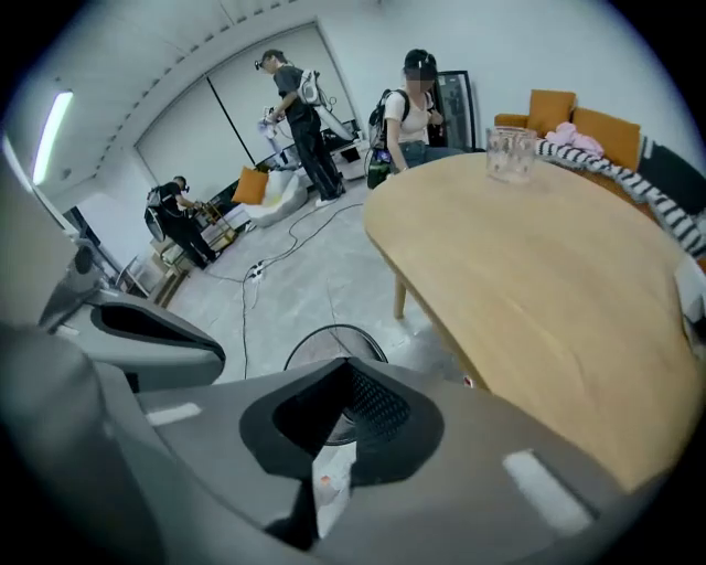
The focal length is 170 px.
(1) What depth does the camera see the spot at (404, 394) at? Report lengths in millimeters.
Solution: Roughly 65 millimeters.
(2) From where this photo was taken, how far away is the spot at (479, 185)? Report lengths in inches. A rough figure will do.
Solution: Roughly 8 inches from the viewpoint.
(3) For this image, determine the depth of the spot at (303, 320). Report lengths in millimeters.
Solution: 762 millimeters from the camera.
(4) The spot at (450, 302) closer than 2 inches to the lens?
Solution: no
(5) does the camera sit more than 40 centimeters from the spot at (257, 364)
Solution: yes
